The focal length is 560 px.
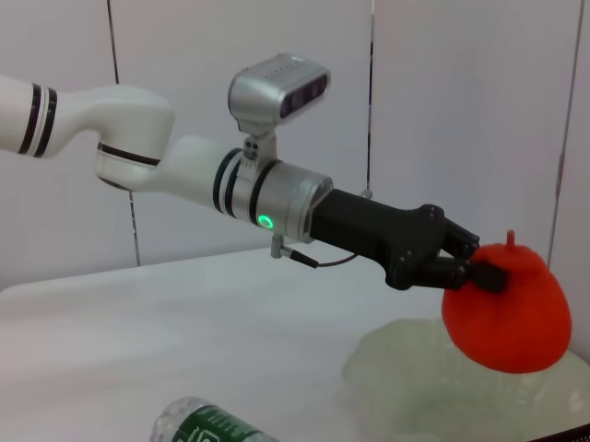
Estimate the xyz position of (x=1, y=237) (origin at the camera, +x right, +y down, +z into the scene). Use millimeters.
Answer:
(-429, 21, 808)

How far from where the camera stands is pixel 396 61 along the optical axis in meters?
0.856

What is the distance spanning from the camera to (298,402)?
0.537m

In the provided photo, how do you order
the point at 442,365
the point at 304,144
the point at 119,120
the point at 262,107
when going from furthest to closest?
the point at 304,144 → the point at 442,365 → the point at 119,120 → the point at 262,107

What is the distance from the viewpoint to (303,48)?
2.865 ft

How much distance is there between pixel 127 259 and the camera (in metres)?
0.883

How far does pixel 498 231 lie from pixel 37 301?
61.3cm

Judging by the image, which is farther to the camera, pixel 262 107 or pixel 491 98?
pixel 491 98

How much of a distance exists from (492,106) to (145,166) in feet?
1.422

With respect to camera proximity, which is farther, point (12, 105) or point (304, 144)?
point (304, 144)

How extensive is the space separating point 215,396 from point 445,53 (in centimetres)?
52.4

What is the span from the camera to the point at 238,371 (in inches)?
23.22

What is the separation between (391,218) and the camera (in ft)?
1.393

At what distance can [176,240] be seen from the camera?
2.963 ft

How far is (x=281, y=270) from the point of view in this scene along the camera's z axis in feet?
2.804

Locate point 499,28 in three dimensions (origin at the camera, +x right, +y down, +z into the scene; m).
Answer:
(0.230, -0.227, 0.656)

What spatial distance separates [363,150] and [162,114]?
1.801 ft

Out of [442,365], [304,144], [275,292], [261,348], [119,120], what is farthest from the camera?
[304,144]

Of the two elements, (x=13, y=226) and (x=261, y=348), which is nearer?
(x=261, y=348)

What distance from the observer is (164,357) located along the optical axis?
24.40 inches

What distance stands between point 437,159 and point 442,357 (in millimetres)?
333

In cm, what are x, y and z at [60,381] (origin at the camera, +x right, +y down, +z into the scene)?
(-24.6, 16.3, 57.7)

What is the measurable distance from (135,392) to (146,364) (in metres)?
0.053
